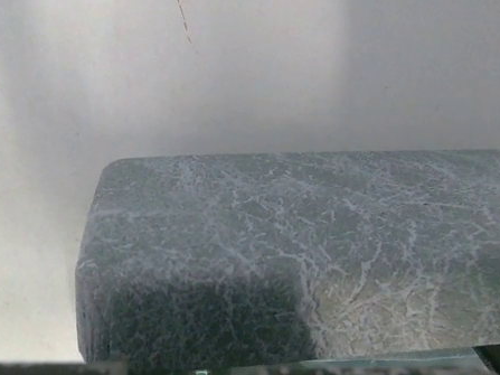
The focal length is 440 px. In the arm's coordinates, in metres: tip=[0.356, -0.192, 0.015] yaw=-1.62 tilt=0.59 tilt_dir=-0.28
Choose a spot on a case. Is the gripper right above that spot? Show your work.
Case: at (323, 258)
Spot straight below the gripper: (198, 274)
Error right in the image ≈ 0.008 m
Error up in the image ≈ 0.038 m
Image right, in the arm's axes = (cos(yaw), sin(yaw)) = (cos(-1.62), sin(-1.62)) = (-0.049, -0.999)
Image up, in the arm's axes = (-sin(yaw), cos(yaw)) = (0.999, -0.049)
Move = error right × image right + error up × image up = 0.008 × (-0.049, -0.999) + 0.038 × (0.999, -0.049) = (0.038, -0.010) m
New position = tip + move = (0.356, -0.192) + (0.038, -0.010) = (0.394, -0.202) m
Length of the move = √(0.038² + (-0.010)²) = 0.039 m
Lined up (within 0.02 m)? 0.039 ≥ 0.02, so no
